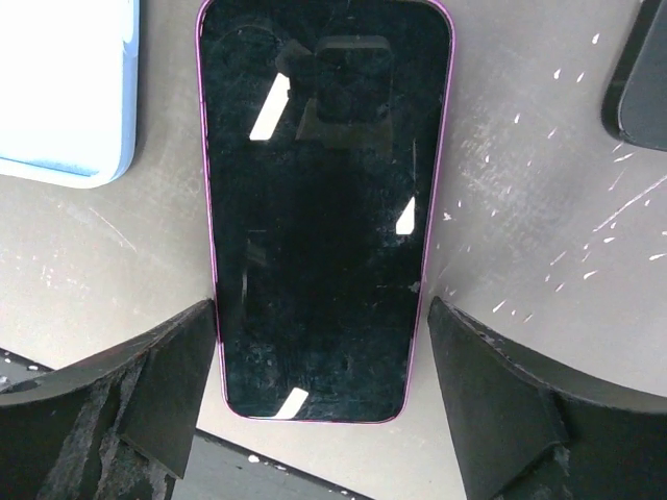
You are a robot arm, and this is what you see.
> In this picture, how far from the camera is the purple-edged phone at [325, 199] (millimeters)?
Around 126 mm
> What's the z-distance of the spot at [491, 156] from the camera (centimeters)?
Around 12.8 cm
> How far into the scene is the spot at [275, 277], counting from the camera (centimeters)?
Around 13.6 cm
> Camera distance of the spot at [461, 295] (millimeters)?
Around 148 mm
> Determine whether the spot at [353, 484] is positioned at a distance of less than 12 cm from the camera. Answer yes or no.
No
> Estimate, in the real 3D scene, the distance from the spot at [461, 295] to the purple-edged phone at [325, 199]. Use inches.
Around 2.4 in
